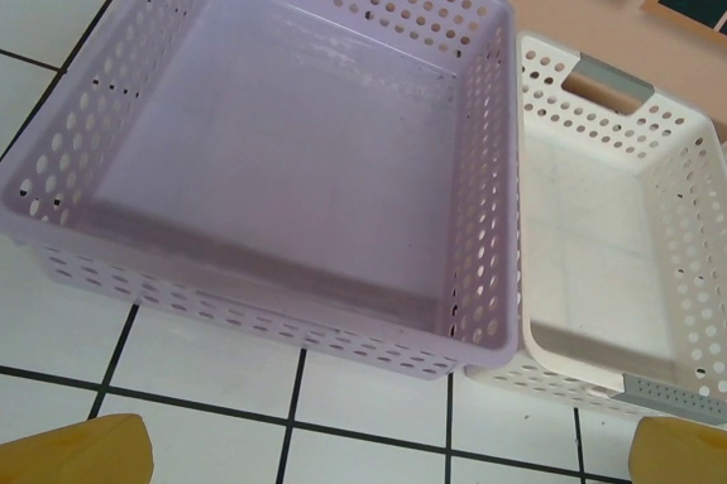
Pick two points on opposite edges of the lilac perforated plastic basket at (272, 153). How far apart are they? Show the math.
Physical span ≈ 25.6 cm
Opposite edges: (66, 76), (516, 192)
Span in pixels = √((516 - 66)² + (192 - 76)²) = 465 px
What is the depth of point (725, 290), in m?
0.386
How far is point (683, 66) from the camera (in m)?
0.522
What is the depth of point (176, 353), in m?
0.279
